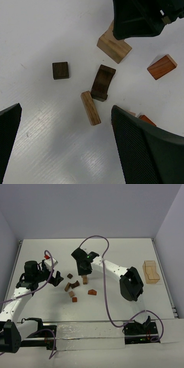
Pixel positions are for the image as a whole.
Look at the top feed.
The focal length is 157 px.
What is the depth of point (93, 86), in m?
0.296
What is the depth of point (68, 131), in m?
0.288
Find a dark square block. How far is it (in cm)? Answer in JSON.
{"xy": [60, 70], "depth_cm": 29.8}
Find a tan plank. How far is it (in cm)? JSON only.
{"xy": [90, 108], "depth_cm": 26.8}
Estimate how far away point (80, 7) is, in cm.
34.5
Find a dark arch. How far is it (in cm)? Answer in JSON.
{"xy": [102, 83], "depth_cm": 29.6}
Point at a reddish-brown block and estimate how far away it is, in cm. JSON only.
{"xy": [162, 67], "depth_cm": 29.9}
